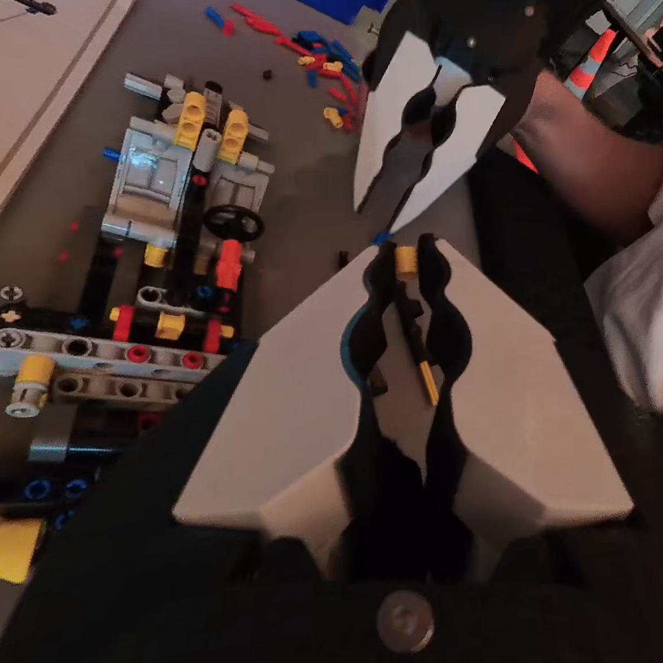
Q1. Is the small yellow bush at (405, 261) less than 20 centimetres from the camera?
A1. yep

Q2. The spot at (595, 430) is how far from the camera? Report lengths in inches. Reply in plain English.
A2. The estimated depth of the spot at (595, 430) from the camera is 2.8 inches.

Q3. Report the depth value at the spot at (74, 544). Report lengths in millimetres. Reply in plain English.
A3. In camera coordinates, the spot at (74, 544) has a depth of 69 millimetres.

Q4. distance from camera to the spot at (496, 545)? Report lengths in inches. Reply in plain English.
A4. From the lens, the spot at (496, 545) is about 2.8 inches away.

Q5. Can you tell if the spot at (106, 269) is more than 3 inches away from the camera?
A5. yep

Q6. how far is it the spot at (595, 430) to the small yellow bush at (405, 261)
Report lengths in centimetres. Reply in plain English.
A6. The actual distance between the spot at (595, 430) and the small yellow bush at (405, 261) is close to 7.7 centimetres.

